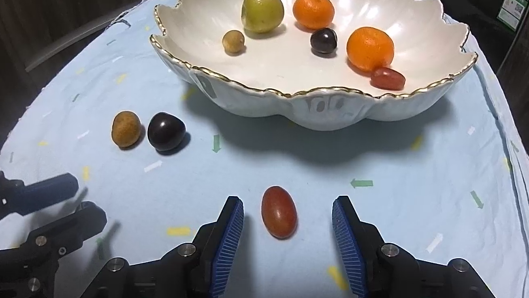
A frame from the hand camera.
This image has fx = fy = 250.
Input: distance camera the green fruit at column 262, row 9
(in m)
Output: 0.228m
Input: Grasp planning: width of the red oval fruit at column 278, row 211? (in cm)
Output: 1.9cm
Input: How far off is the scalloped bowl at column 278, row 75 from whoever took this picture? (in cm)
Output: 21.1cm
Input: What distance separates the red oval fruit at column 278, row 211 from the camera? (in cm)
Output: 12.7cm
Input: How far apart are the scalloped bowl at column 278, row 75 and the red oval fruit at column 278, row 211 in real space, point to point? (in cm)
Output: 12.3cm
